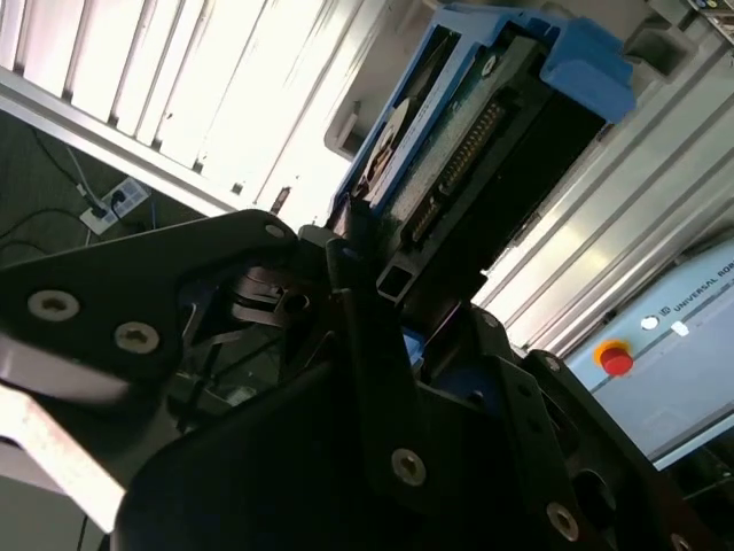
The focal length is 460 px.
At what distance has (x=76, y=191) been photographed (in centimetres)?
131.1

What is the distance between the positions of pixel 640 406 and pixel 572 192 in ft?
0.931

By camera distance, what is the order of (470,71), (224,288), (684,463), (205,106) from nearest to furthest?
(224,288) < (470,71) < (205,106) < (684,463)

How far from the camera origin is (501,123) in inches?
3.94

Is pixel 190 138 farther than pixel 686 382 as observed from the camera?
No

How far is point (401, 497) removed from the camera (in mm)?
60

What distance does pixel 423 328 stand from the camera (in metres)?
0.126

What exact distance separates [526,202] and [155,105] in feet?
1.259

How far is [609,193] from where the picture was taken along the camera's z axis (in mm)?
423

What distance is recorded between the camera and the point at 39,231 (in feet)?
4.540

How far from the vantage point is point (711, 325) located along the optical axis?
1.498 ft

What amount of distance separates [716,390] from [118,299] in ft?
2.052

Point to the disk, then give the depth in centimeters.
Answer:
(482, 127), 10.3 centimeters

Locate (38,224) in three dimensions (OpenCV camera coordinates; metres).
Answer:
(-0.994, -0.149, 1.370)

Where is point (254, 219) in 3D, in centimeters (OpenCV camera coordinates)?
(-2.7, -1.3, 10.9)

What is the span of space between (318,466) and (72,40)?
43.7 cm

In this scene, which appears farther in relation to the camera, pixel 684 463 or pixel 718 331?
pixel 684 463

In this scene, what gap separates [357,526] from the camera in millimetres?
60
